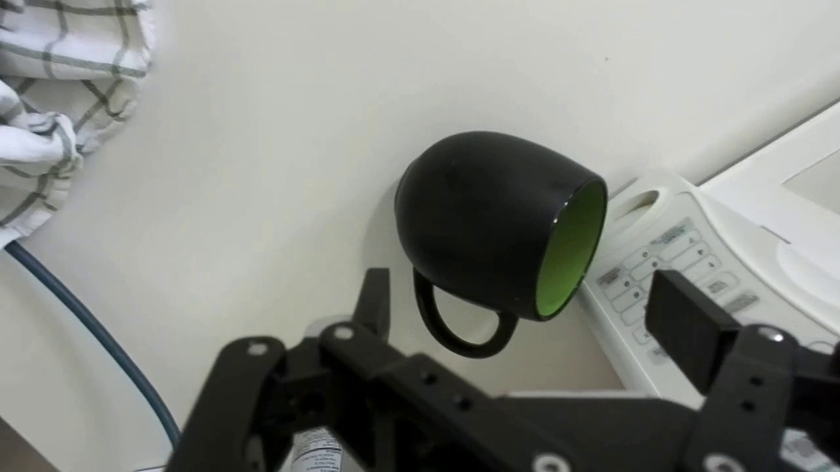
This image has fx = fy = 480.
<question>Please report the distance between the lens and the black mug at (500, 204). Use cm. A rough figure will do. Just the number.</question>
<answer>24</answer>
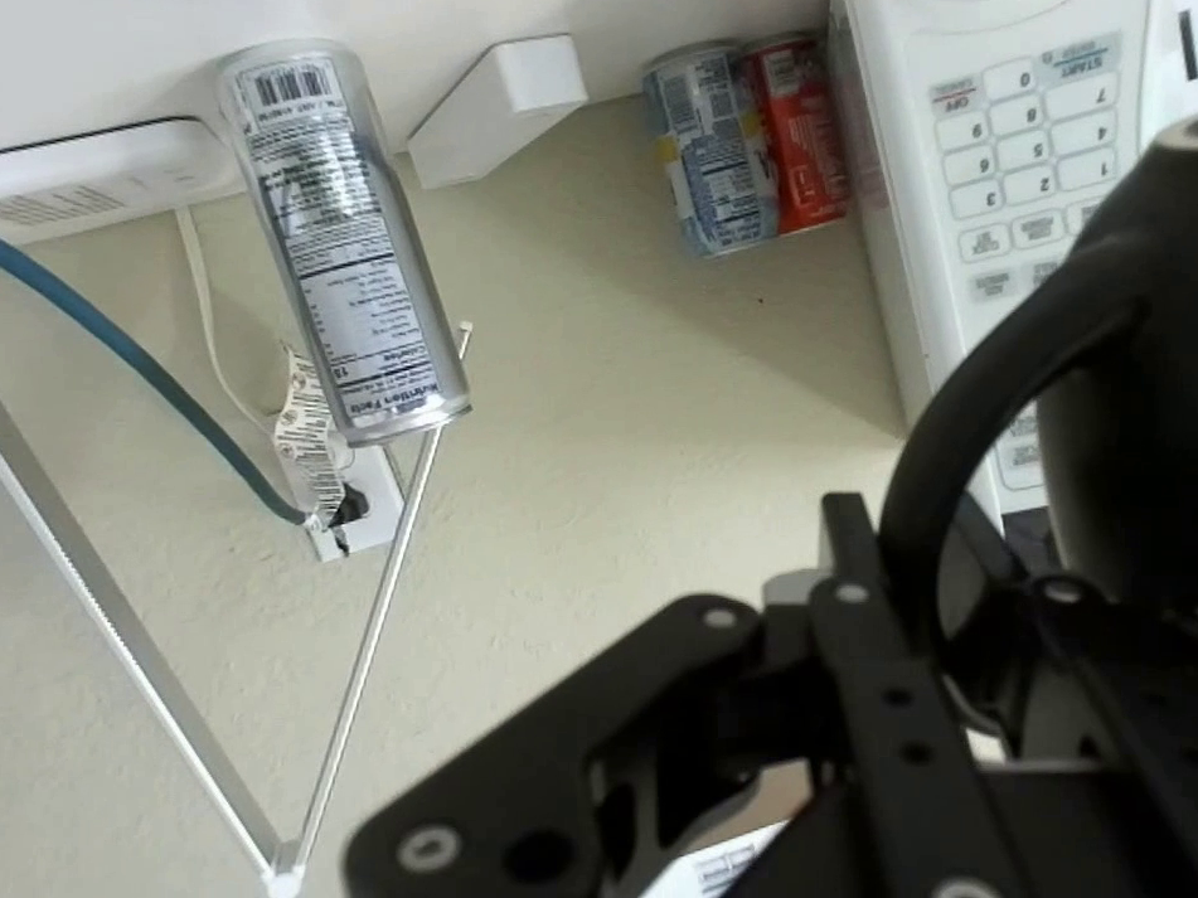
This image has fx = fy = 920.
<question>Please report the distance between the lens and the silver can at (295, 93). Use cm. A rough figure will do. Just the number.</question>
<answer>34</answer>
